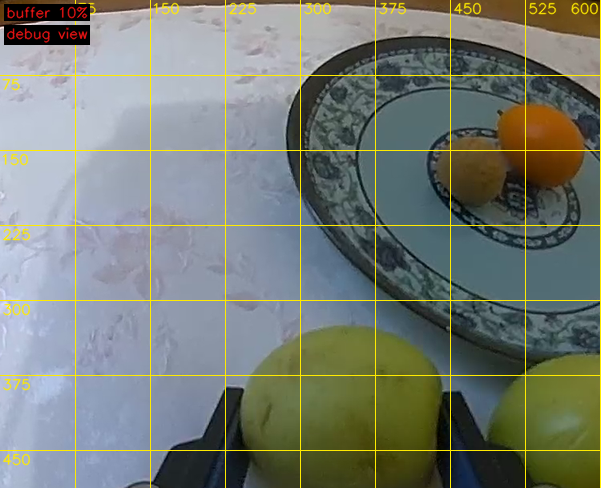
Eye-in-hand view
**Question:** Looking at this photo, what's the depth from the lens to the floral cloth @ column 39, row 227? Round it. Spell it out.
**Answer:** sixteen centimetres

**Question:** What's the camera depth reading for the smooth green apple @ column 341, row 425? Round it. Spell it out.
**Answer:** nine centimetres

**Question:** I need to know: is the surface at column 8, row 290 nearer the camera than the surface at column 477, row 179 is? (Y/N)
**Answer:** Y

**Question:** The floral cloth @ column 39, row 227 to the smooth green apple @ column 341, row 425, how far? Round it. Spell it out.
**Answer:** thirteen centimetres

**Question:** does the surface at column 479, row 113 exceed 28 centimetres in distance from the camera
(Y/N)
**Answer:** N

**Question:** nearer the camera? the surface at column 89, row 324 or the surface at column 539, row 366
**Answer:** the surface at column 539, row 366

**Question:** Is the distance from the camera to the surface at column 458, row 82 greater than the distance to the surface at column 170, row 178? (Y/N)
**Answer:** Y

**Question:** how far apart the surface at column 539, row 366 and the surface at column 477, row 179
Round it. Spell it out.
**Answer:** eight centimetres

